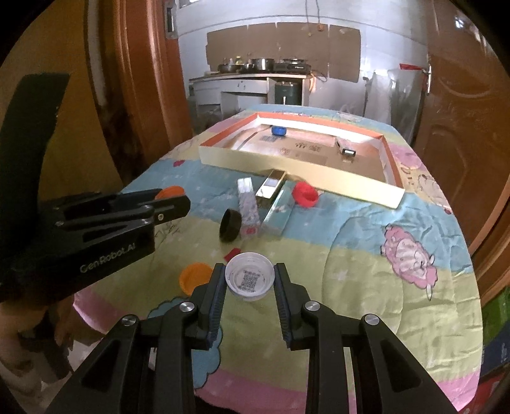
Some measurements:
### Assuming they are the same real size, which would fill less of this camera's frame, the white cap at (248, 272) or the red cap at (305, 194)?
the red cap

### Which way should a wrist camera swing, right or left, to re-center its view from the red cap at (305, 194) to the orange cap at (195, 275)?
left

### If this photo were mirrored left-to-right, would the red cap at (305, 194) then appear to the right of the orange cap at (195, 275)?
no

